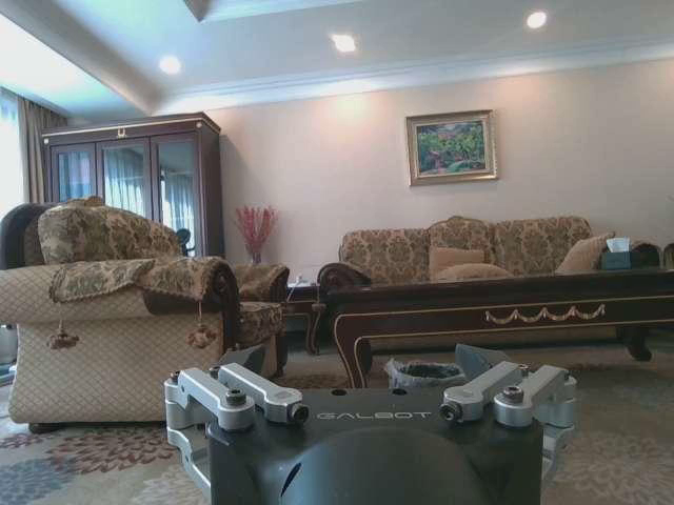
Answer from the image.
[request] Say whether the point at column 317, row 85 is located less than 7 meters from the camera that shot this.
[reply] Yep
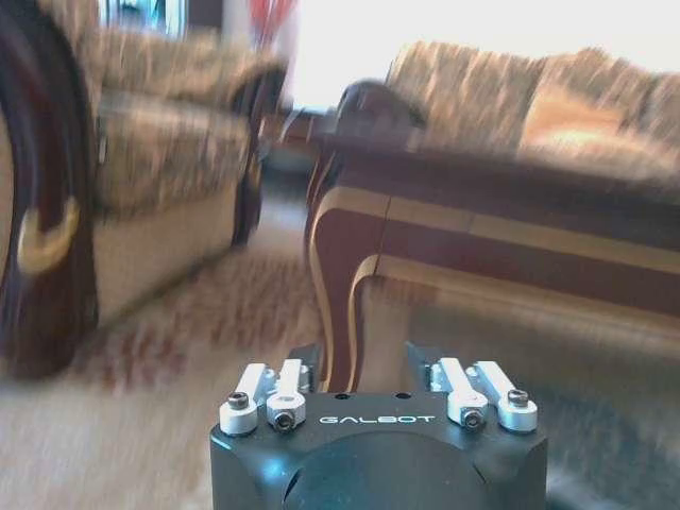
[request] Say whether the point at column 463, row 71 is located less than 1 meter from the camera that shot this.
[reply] Nope
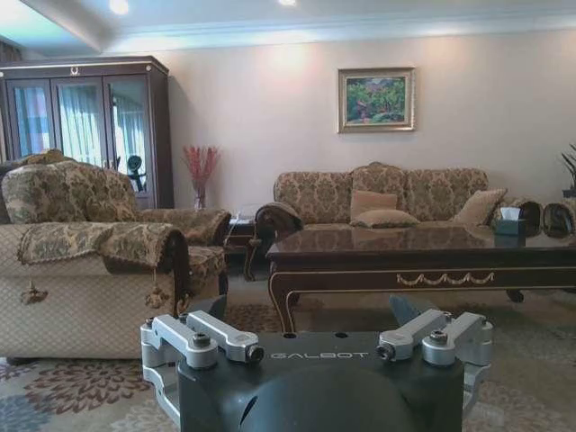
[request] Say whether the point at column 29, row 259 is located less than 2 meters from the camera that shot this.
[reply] Yep
